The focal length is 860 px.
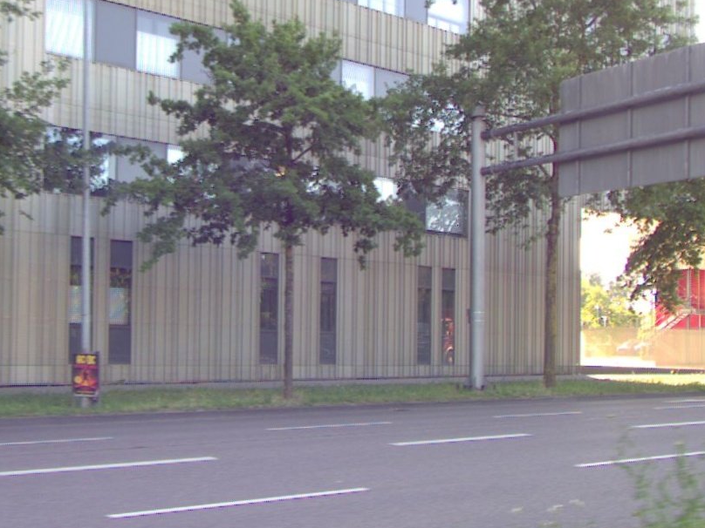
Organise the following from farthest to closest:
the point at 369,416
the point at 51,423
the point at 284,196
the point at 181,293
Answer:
the point at 181,293, the point at 284,196, the point at 369,416, the point at 51,423

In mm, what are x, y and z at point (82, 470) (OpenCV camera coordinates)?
(-2879, 2129, 8801)

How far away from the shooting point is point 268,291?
97.0 feet

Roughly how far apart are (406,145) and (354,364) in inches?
335

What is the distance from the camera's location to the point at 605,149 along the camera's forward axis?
23.3 m

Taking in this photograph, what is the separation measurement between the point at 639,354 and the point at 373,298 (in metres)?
17.2

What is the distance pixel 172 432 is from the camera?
12944 millimetres

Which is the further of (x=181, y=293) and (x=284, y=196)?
(x=181, y=293)

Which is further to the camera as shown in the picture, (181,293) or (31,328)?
(181,293)

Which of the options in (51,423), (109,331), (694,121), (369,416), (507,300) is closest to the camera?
(51,423)

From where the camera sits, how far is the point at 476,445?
1181 cm

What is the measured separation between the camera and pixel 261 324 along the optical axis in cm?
2903

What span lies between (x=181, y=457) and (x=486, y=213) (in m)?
21.4

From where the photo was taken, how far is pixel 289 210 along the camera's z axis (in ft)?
68.8

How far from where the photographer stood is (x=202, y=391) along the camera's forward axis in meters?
20.5

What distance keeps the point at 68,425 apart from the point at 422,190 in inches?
680

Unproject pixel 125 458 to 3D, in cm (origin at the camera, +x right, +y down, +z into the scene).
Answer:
(-265, 219, 970)

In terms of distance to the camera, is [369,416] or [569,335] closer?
[369,416]

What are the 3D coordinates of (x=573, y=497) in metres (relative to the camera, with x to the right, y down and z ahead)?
(1.92, 1.99, 7.94)

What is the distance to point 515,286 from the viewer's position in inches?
1494

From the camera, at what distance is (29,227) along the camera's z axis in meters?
23.7

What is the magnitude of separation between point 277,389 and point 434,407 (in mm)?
3970

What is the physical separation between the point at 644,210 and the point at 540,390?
1405cm
